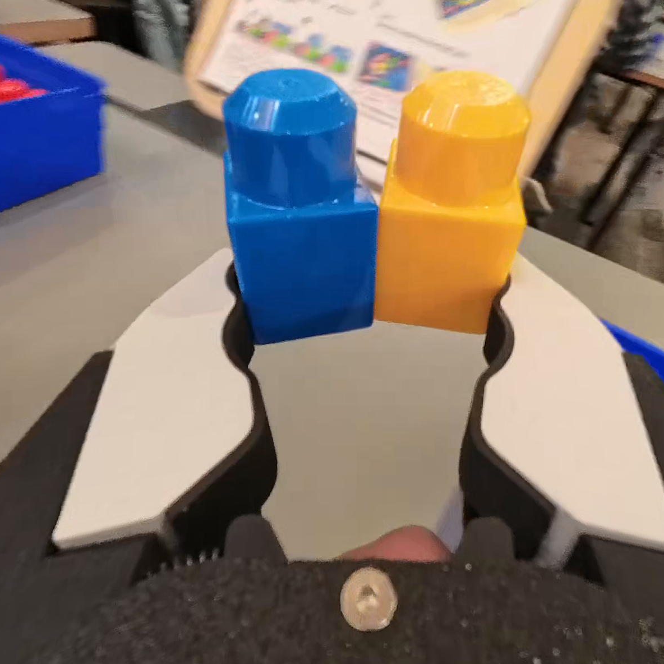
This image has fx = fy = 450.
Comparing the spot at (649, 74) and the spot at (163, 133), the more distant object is the spot at (649, 74).
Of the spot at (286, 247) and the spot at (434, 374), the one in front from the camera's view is the spot at (286, 247).
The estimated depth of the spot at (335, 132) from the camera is 8.2 centimeters.
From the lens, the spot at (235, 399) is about 8.2 centimeters away.
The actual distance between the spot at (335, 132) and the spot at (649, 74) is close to 231.0 centimeters.
